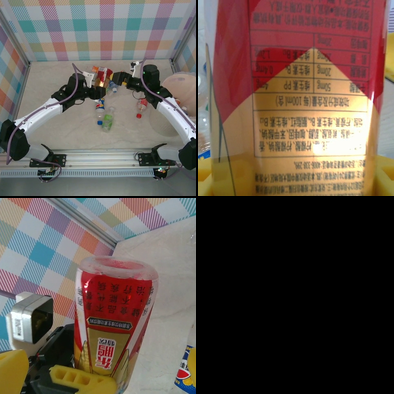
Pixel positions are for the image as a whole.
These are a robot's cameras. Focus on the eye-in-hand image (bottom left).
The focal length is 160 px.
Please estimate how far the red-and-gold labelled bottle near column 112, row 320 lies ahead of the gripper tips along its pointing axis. Approx. 36 mm.
